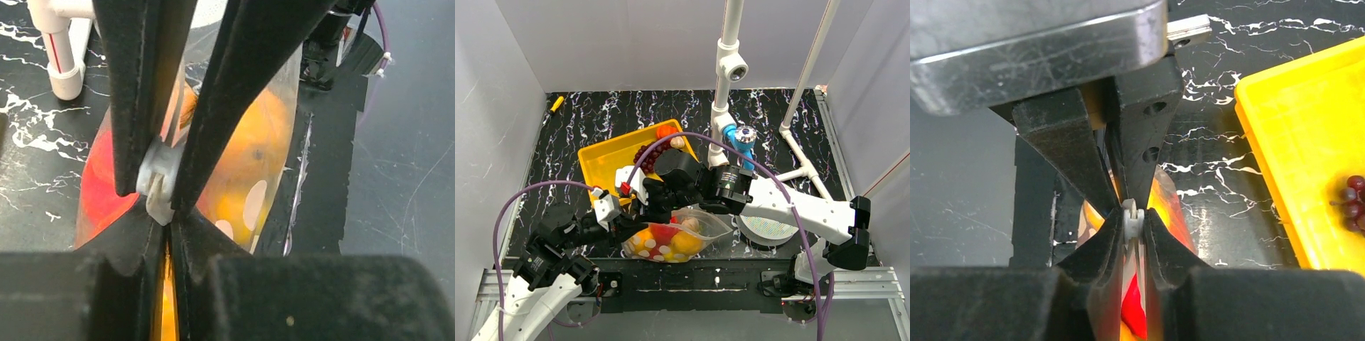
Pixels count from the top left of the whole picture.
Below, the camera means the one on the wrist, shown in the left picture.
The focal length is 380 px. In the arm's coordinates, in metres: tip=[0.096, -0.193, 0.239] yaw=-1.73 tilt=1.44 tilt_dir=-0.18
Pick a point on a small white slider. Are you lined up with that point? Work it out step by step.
Small white slider: at (158, 182)
Spot straight below the gripper: (166, 186)
Error right in the picture ~ -0.008 m
Error up in the picture ~ -0.025 m
Picture right, in the arm's axes = (cos(yaw), sin(yaw)) = (cos(-1.73), sin(-1.73)) = (-0.159, -0.987)
Picture up, in the arm's axes = (-sin(yaw), cos(yaw)) = (0.987, -0.159)
Move = error right * picture right + error up * picture up = -0.008 * (-0.159, -0.987) + (-0.025) * (0.987, -0.159) = (-0.023, 0.012) m
New position = tip + move = (0.096, -0.193) + (-0.023, 0.012) = (0.073, -0.181) m
Distance to move = sqrt((-0.023)**2 + 0.012**2) = 0.026 m
Lined up (within 0.02 m)? 0.026 >= 0.02, so no
